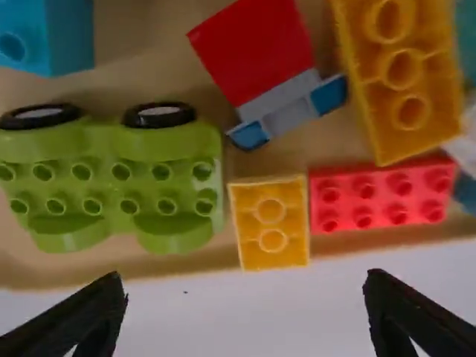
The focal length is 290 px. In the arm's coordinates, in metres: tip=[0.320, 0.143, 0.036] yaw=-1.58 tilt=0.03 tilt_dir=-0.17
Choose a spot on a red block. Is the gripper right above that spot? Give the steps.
Red block: pixel (381, 195)
Going straight down, the gripper lands at: (245, 225)
Gap right in the image ≈ 0.062 m
Gap up in the image ≈ 0.010 m
Image right, in the arm's axes = (cos(yaw), sin(yaw)) = (cos(-1.58), sin(-1.58)) = (-0.009, -1.000)
Image up, in the arm's axes = (-sin(yaw), cos(yaw)) = (1.000, -0.009)
Move = gap right · image right + gap up · image up = 0.062 · (-0.009, -1.000) + 0.010 · (1.000, -0.009) = (0.009, -0.062) m
New position = tip + move = (0.320, 0.143) + (0.009, -0.062) = (0.329, 0.081) m
Length of the move = √(0.009² + (-0.062)²) = 0.063 m
Lined up (within 0.02 m)? 0.063 ≥ 0.02, so no
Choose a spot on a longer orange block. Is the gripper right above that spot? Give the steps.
Longer orange block: pixel (401, 71)
Going straight down, the gripper lands at: (245, 225)
Gap right in the image ≈ 0.054 m
Gap up in the image ≈ 0.064 m
Image right, in the arm's axes = (cos(yaw), sin(yaw)) = (cos(-1.58), sin(-1.58)) = (-0.009, -1.000)
Image up, in the arm's axes = (-sin(yaw), cos(yaw)) = (1.000, -0.009)
Move = gap right · image right + gap up · image up = 0.054 · (-0.009, -1.000) + 0.064 · (1.000, -0.009) = (0.064, -0.055) m
New position = tip + move = (0.320, 0.143) + (0.064, -0.055) = (0.384, 0.088) m
Length of the move = √(0.064² + (-0.055)²) = 0.084 m
Lined up (within 0.02 m)? 0.084 ≥ 0.02, so no
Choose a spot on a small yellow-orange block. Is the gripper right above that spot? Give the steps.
Small yellow-orange block: pixel (269, 224)
Going straight down, the gripper lands at: (245, 225)
Gap right in the image ≈ 0.010 m
Gap up in the image ≈ 0.001 m
Image right, in the arm's axes = (cos(yaw), sin(yaw)) = (cos(-1.58), sin(-1.58)) = (-0.009, -1.000)
Image up, in the arm's axes = (-sin(yaw), cos(yaw)) = (1.000, -0.009)
Move = gap right · image right + gap up · image up = 0.010 · (-0.009, -1.000) + 0.001 · (1.000, -0.009) = (0.001, -0.010) m
New position = tip + move = (0.320, 0.143) + (0.001, -0.010) = (0.321, 0.133) m
Length of the move = √(0.001² + (-0.010)²) = 0.010 m
Lined up (within 0.02 m)? 0.010 < 0.02, so yes
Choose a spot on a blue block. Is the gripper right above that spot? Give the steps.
Blue block: pixel (52, 38)
Going straight down, the gripper lands at: (245, 225)
Gap right in the image ≈ -0.061 m
Gap up in the image ≈ 0.075 m
Image right, in the arm's axes = (cos(yaw), sin(yaw)) = (cos(-1.58), sin(-1.58)) = (-0.009, -1.000)
Image up, in the arm's axes = (-sin(yaw), cos(yaw)) = (1.000, -0.009)
Move = gap right · image right + gap up · image up = -0.061 · (-0.009, -1.000) + 0.075 · (1.000, -0.009) = (0.076, 0.060) m
New position = tip + move = (0.320, 0.143) + (0.076, 0.060) = (0.396, 0.203) m
Length of the move = √(0.076² + 0.060²) = 0.097 m
Lined up (within 0.02 m)? 0.097 ≥ 0.02, so no
